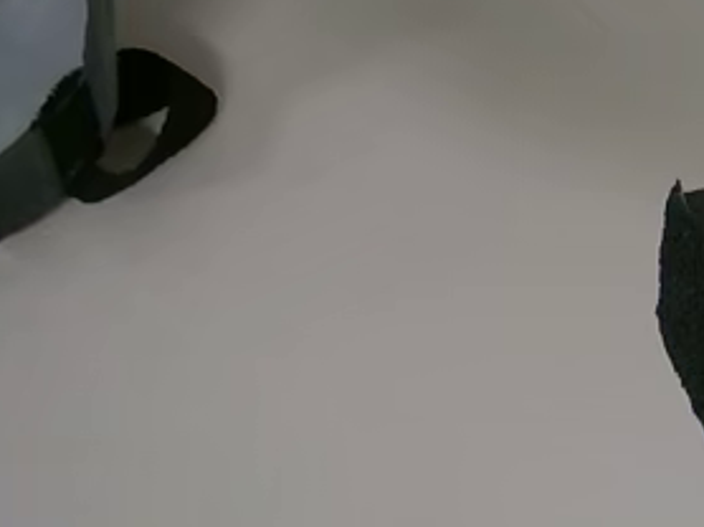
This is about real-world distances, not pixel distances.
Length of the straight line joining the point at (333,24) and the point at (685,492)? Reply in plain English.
I get 7.2 inches.
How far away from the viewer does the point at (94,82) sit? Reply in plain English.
Somewhere near 12.4 inches.
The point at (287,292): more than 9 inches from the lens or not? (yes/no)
yes
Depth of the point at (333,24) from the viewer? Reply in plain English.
Looks like 13.1 inches.
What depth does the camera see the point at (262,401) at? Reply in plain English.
Its depth is about 12.3 inches.
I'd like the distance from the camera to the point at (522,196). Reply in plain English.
Estimated at 12.2 inches.
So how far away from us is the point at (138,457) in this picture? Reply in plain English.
Around 12.5 inches.
